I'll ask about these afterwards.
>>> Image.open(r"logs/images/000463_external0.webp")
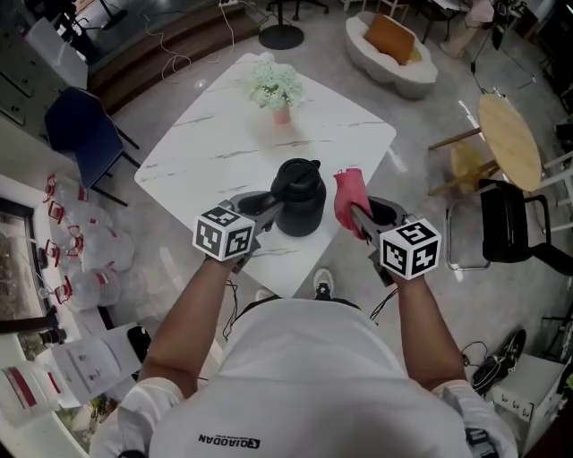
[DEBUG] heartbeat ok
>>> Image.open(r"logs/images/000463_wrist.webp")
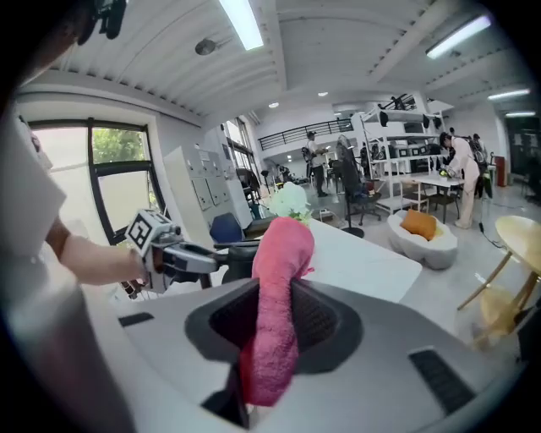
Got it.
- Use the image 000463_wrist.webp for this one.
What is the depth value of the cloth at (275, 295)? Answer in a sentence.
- The cloth at (275, 295) is at a depth of 7 centimeters.
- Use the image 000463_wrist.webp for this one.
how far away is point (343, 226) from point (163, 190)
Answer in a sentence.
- The actual distance between point (163, 190) and point (343, 226) is close to 297 centimeters.
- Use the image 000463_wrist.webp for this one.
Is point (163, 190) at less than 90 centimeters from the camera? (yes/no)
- no
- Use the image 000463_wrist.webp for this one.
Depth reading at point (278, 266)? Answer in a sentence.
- Point (278, 266) sits 8 centimeters from the camera.
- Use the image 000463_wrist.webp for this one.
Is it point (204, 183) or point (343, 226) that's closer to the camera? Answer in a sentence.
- In the comparison between point (204, 183) and point (343, 226), the closer to the camera is point (204, 183).
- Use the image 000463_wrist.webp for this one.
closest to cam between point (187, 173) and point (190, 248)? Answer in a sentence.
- Looking at point (187, 173) and point (190, 248), the camera sits closer to point (190, 248).
